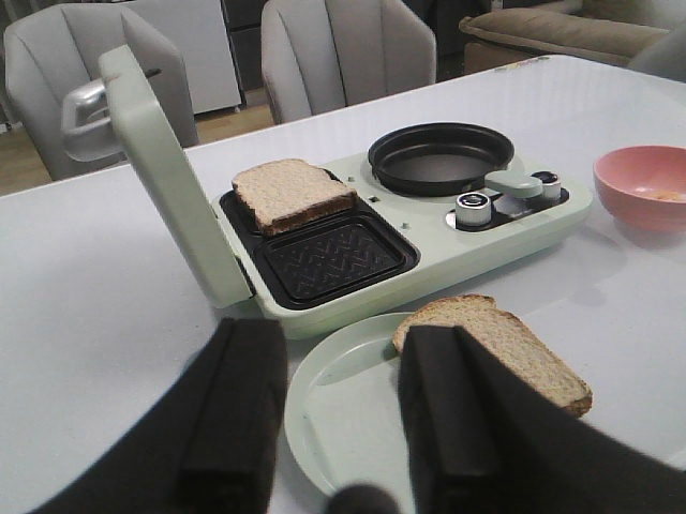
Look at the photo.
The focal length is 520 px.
Between point <87, 246> and point <11, 61>, the lens is nearest to point <87, 246>.
The z-distance from the camera to point <579, 18> is 1628 millimetres.
In camera coordinates, point <536, 101> has a depth of 923 millimetres.
